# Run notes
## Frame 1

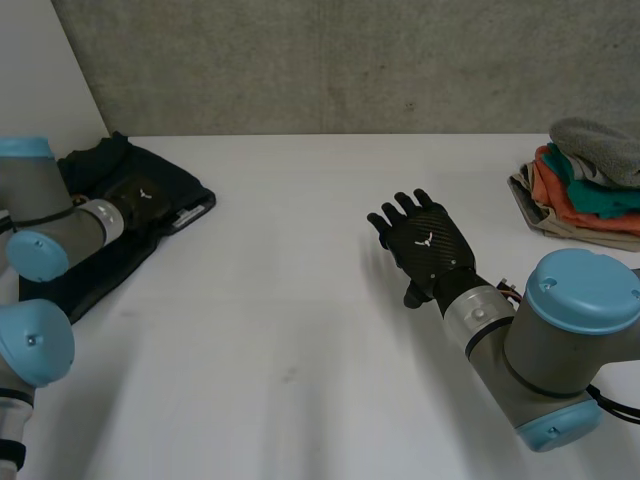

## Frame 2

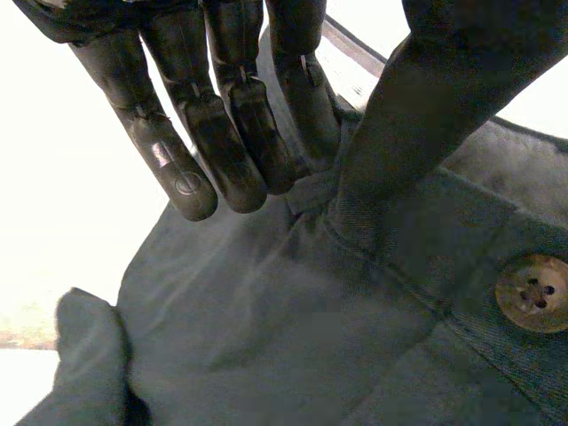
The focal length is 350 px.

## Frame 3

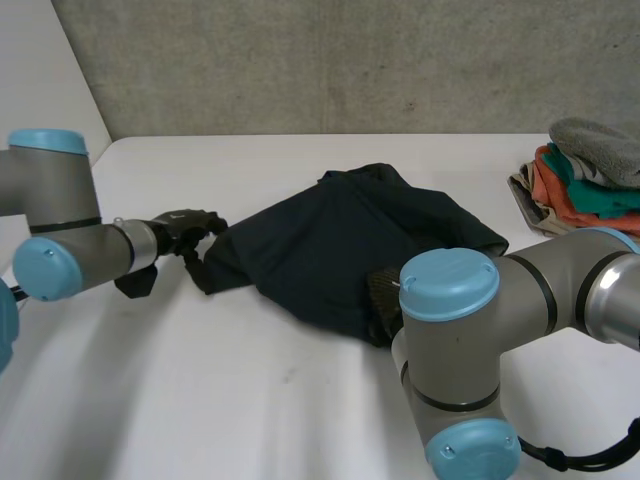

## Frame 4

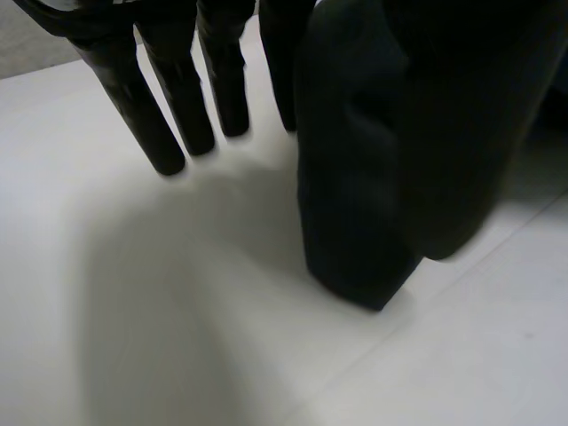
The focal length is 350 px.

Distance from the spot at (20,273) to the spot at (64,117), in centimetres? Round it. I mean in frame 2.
approx. 20 centimetres
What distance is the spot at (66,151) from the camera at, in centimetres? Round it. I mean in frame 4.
approx. 34 centimetres
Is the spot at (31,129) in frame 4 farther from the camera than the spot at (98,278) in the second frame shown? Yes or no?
no
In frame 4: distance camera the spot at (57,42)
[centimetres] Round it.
approx. 46 centimetres
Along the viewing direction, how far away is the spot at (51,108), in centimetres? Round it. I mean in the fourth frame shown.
approx. 38 centimetres
